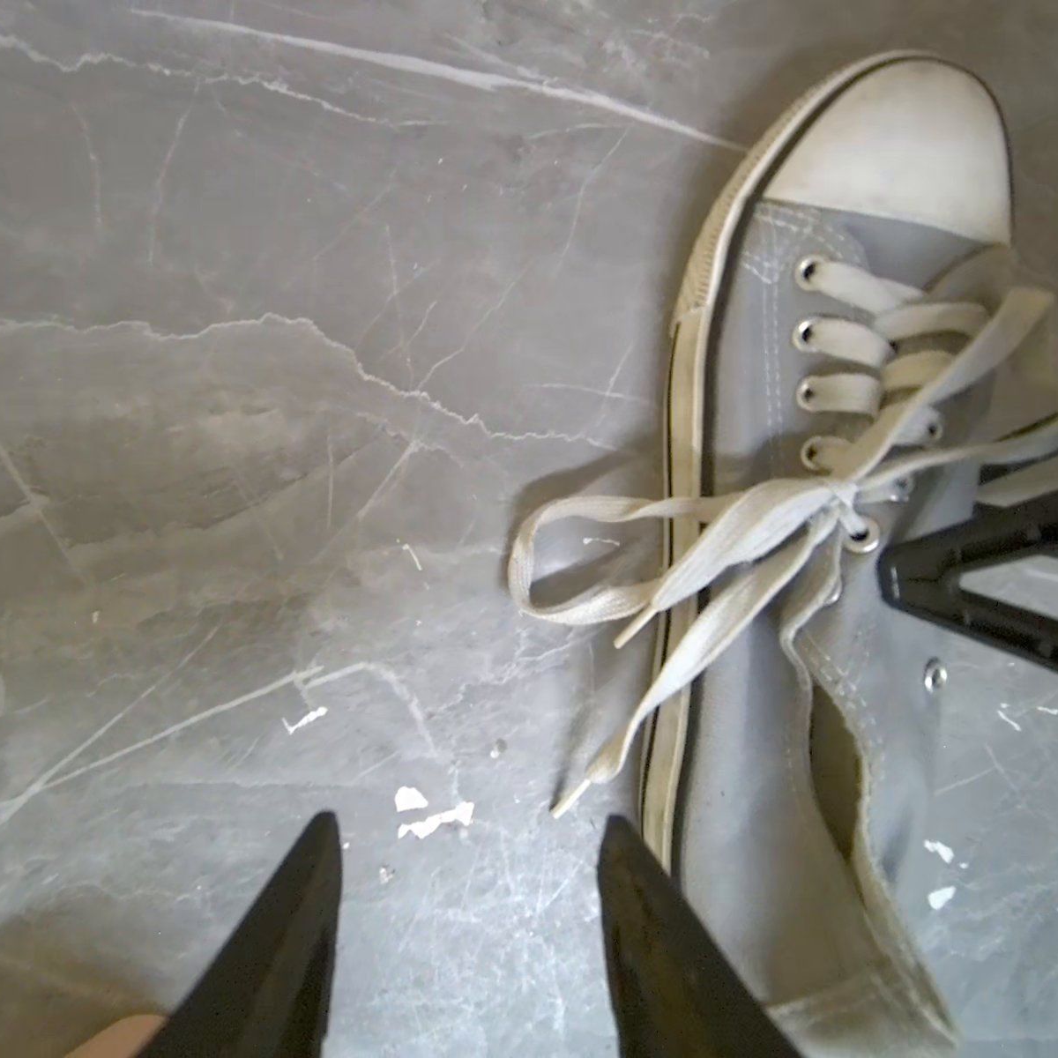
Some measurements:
Input: To set a cup down as far from the shoe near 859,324 as possible, which side of the image should it go on, left or right?
Output: left
Input: Taking image rows numbered from the bottom, is the row of the shoe minus the row of the white toe cap near 900,152 negative or positive?
Output: negative
Input: Sweeping your gaze up the frame from its lower edge, which would you notice first, the shoe or the white toe cap near 900,152?
Output: the shoe
